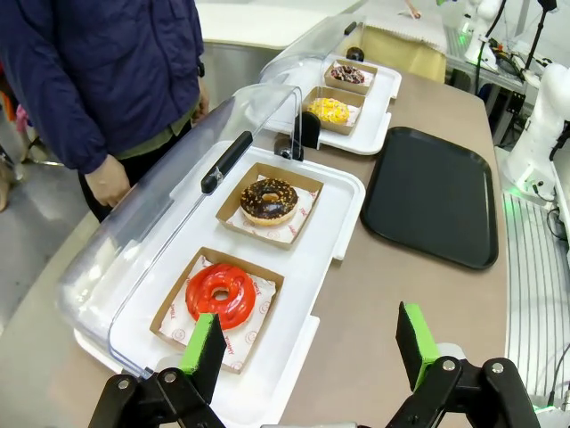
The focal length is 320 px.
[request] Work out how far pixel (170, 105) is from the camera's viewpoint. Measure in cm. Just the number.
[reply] 66.5
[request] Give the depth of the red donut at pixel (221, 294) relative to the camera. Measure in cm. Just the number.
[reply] 42.5
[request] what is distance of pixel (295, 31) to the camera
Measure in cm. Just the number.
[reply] 114.8
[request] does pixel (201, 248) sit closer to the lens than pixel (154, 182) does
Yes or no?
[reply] No
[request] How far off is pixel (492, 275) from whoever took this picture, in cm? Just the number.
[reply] 47.0
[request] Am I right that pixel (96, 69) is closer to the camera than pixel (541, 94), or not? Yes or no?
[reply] Yes
